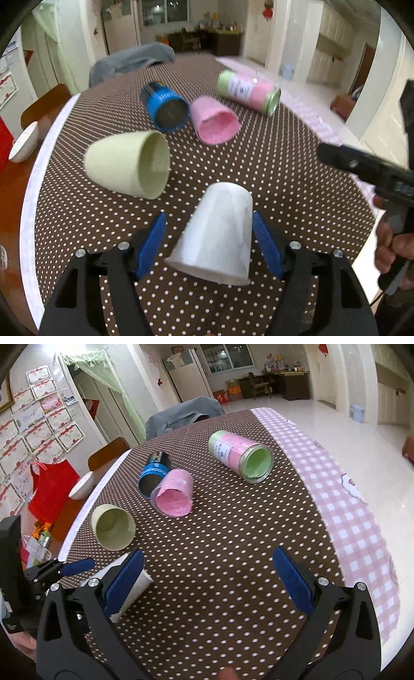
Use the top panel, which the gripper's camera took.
Prompt: distance between the pink-and-green jar seen at (248, 91) and the pale green cup seen at (129, 165)?
Response: About 0.260 metres, straight-line.

Prompt: I wonder if the blue can seen at (165, 109) is further away from the camera than the pink-and-green jar seen at (248, 91).
Response: nope

Prompt: Is the pink cup seen at (214, 121) less than 0.1 metres out from the lens?
Response: nope

Prompt: Along the camera's depth axis, how much farther is the dotted brown tablecloth seen at (271, 160) than the pale green cup seen at (129, 165)?
Response: The dotted brown tablecloth seen at (271, 160) is 0.099 metres farther back.

Prompt: is point (220, 60) further away than 0.36 metres from cam
Response: yep

Prompt: Checking: how far is point (187, 178) from my camera right now?
Response: Close to 0.215 metres.

Prompt: What depth does the camera see point (338, 172) at?
Response: I'd estimate 0.226 metres.

Prompt: If you measured straight from point (299, 94) to the blue can seen at (165, 109) with a ruler, what would you get?
Response: It's about 2.687 metres.

